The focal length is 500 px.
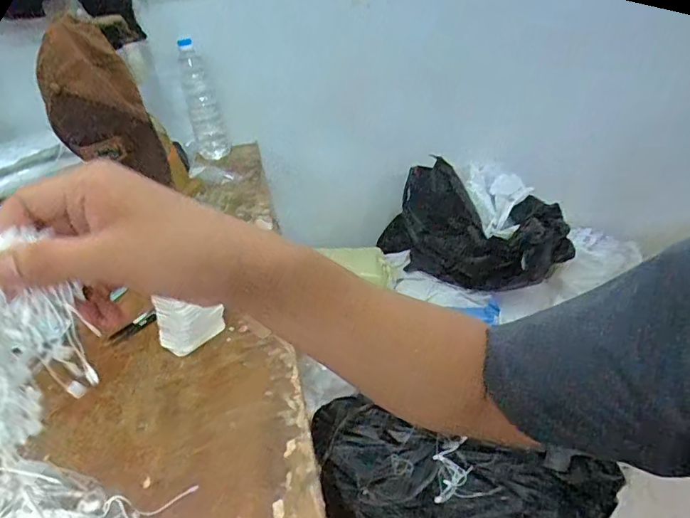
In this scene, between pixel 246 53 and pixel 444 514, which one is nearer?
pixel 444 514

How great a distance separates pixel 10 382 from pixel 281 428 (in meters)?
0.279

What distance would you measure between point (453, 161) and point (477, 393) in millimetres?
1017

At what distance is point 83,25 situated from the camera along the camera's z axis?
724 millimetres

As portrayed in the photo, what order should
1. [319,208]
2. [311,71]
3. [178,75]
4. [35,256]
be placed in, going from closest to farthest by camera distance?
[35,256] < [178,75] < [311,71] < [319,208]

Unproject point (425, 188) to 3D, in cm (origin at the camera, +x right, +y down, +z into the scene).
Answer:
(19.7, -17.2, 122.2)

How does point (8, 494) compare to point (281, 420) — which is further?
point (281, 420)

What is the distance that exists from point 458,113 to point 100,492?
2.942 ft

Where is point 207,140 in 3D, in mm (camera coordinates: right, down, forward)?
(-328, -282, 1186)

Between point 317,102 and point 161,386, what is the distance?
1.108 m

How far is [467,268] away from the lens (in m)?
1.225

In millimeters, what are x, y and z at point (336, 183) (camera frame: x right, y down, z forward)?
(-28, -257, 1690)

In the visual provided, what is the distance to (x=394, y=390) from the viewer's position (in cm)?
34.5

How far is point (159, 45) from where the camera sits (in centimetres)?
110.0

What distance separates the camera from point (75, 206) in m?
0.239

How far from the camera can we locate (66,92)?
70.4 cm

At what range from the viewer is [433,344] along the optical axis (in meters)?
0.345

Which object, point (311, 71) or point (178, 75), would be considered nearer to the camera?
point (178, 75)

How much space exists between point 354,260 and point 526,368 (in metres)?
0.954

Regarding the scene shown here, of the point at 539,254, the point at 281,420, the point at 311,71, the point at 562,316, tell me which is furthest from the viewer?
the point at 311,71

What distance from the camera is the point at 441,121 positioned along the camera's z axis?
1085 mm

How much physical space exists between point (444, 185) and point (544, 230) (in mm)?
274

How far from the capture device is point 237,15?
4.849 feet
